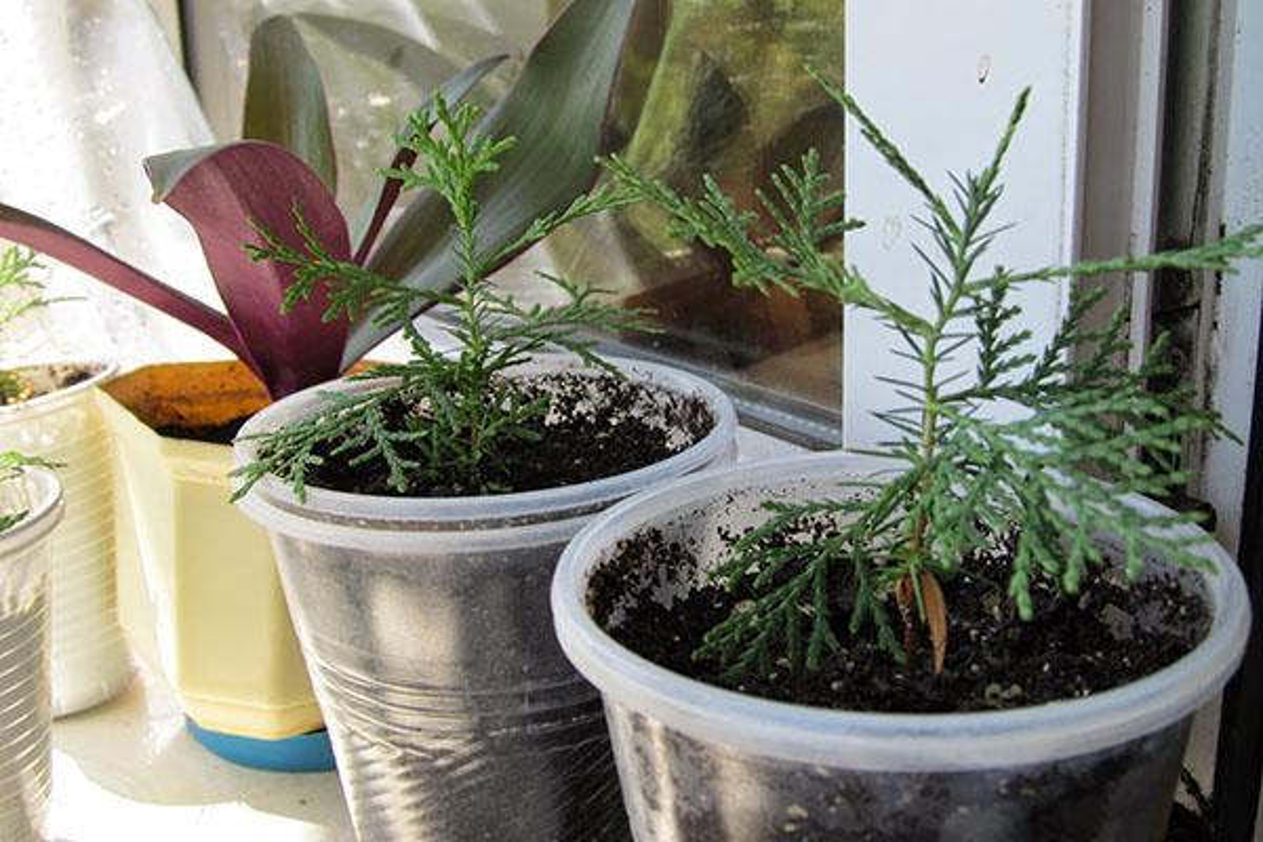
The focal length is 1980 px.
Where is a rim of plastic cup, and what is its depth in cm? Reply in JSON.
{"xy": [861, 725], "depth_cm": 27.7}
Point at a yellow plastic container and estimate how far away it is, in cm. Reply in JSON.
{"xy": [209, 552], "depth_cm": 45.9}
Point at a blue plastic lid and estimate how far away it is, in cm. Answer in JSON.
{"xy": [270, 750], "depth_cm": 47.7}
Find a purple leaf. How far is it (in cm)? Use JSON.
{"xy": [259, 285], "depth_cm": 44.2}
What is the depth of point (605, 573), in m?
0.33
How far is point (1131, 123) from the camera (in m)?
0.36
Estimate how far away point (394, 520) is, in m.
0.36
